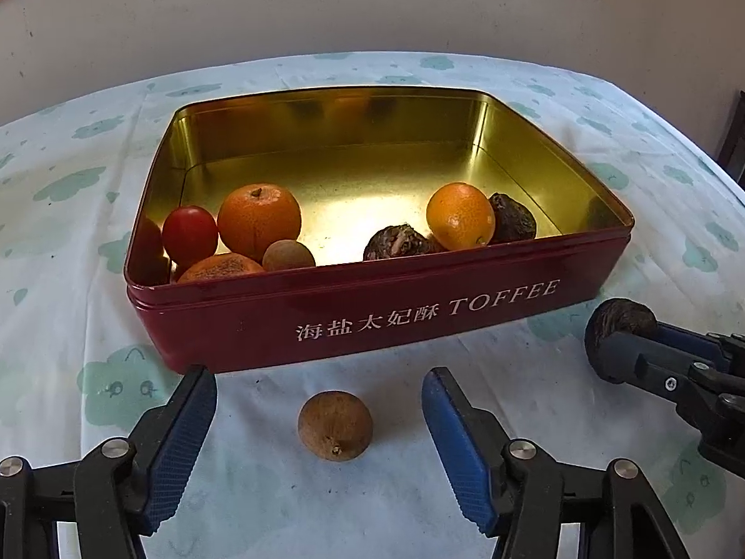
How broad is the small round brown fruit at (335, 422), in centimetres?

It measures about 2.5 cm.

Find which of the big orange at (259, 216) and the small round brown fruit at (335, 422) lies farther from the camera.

The big orange, by depth.

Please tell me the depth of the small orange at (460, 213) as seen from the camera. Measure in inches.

Depth: 7.3 in.

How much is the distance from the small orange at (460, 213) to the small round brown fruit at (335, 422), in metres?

~0.123 m

